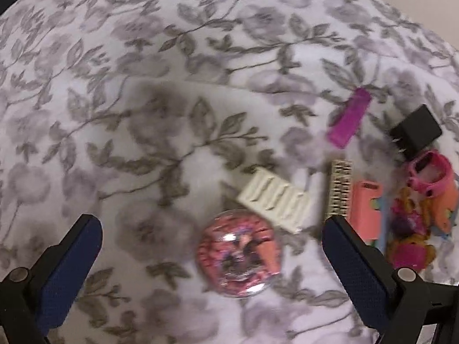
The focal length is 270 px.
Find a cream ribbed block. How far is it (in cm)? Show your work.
Position in the image: (276, 201)
Endpoints: (246, 183), (308, 218)
Apparent span = √((308 − 246)² + (218 − 183)²) = 71 px
True span ≈ 5.2 cm
Distance = focal length × true span / apparent span = 270 × 5.2 / 71 = 19.8 cm
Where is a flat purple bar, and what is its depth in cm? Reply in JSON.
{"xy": [350, 123], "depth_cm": 25.2}
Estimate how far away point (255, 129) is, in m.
0.264
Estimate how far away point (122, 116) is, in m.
0.278
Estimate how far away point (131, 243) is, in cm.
22.2
